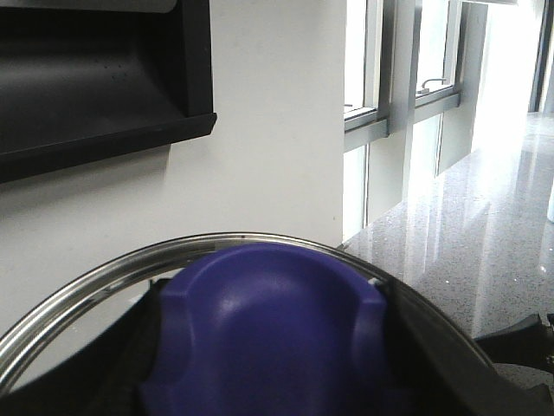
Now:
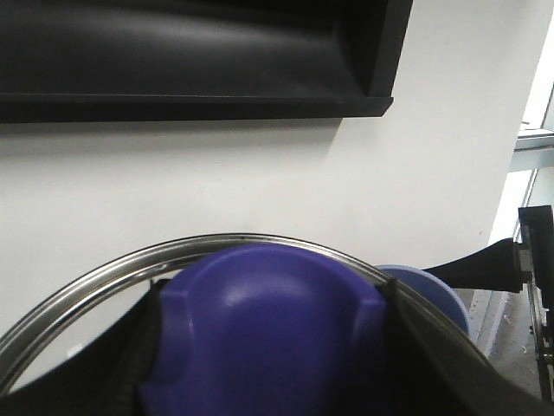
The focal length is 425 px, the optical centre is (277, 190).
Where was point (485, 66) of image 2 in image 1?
[299, 64]
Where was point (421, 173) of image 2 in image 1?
[267, 178]
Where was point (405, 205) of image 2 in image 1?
[260, 213]
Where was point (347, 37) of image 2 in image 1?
[150, 57]
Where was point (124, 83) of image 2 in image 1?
out of view
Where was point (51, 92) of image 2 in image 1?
out of view
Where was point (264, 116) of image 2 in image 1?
[67, 164]
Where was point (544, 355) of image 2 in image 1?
hidden
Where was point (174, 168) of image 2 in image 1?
out of view
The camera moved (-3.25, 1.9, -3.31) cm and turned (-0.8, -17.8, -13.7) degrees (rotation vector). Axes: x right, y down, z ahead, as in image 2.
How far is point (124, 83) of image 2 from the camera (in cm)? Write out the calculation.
Match in image 1: out of view, so can't triangulate
Depth by eye ≈ 33.4 cm
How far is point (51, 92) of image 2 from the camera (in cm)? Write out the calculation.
Match in image 1: out of view, so can't triangulate
Depth by eye ≈ 30.9 cm
